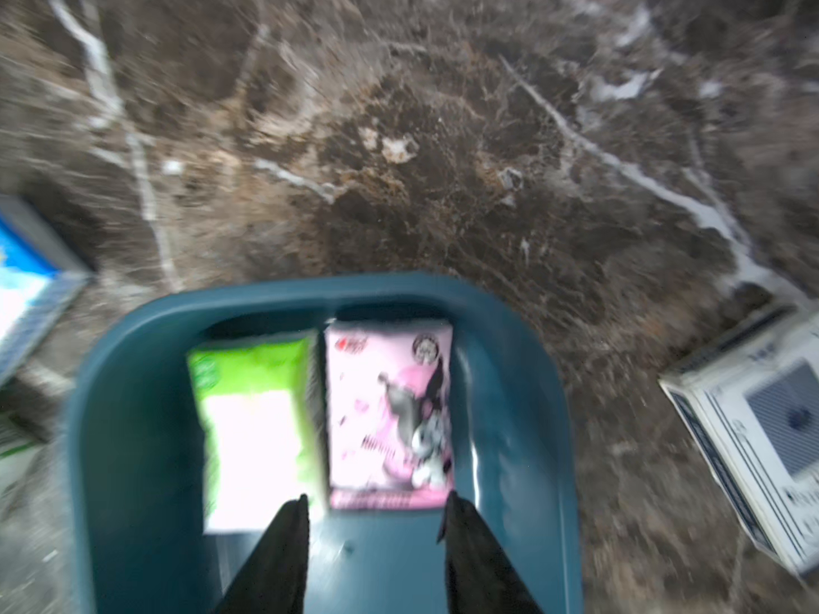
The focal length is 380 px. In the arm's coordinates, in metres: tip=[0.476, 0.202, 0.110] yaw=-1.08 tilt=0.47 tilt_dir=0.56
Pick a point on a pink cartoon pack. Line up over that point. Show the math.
Pink cartoon pack: pixel (388, 413)
Going straight down, the gripper lands at: (378, 433)
Gap right in the image ≈ 0.004 m
Gap up in the image ≈ 0.008 m
Image right, in the arm's axes = (cos(yaw), sin(yaw)) = (cos(-1.08), sin(-1.08)) = (0.471, -0.882)
Image up, in the arm's axes = (-sin(yaw), cos(yaw)) = (0.882, 0.471)
Move = gap right * image right + gap up * image up = 0.004 * (0.471, -0.882) + 0.008 * (0.882, 0.471) = (0.009, 0.000) m
Target = tip + move = (0.476, 0.202) + (0.009, 0.000) = (0.485, 0.202) m
Length of the move = sqrt(0.009^2 + 0.000^2) = 0.009 m
Lined up before the move (within 0.02 m)? 0.009 < 0.02, so yes
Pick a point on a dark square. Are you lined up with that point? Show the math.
Dark square: pixel (796, 436)
Going straight down, the gripper lands at: (378, 433)
Gap right in the image ≈ 0.175 m
Gap up in the image ≈ -0.003 m
Image right, in the arm's axes = (cos(yaw), sin(yaw)) = (cos(-1.08), sin(-1.08)) = (0.471, -0.882)
Image up, in the arm's axes = (-sin(yaw), cos(yaw)) = (0.882, 0.471)
Move = gap right * image right + gap up * image up = 0.175 * (0.471, -0.882) + (-0.003) * (0.882, 0.471) = (0.080, -0.156) m
Target = tip + move = (0.476, 0.202) + (0.080, -0.156) = (0.556, 0.046) m
Length of the move = sqrt(0.080^2 + (-0.156)^2) = 0.175 m
Lined up (within 0.02 m)? 0.175 >= 0.02, so no
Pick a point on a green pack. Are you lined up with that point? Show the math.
Green pack: pixel (255, 425)
Going straight down, the gripper lands at: (378, 433)
Gap right in the image ≈ -0.050 m
Gap up in the image ≈ 0.003 m
Image right, in the arm's axes = (cos(yaw), sin(yaw)) = (cos(-1.08), sin(-1.08)) = (0.471, -0.882)
Image up, in the arm's axes = (-sin(yaw), cos(yaw)) = (0.882, 0.471)
Move = gap right * image right + gap up * image up = -0.050 * (0.471, -0.882) + 0.003 * (0.882, 0.471) = (-0.021, 0.046) m
Target = tip + move = (0.476, 0.202) + (-0.021, 0.046) = (0.455, 0.248) m
Length of the move = sqrt((-0.021)^2 + 0.046^2) = 0.051 m
Lined up (within 0.02 m)? 0.051 >= 0.02, so no
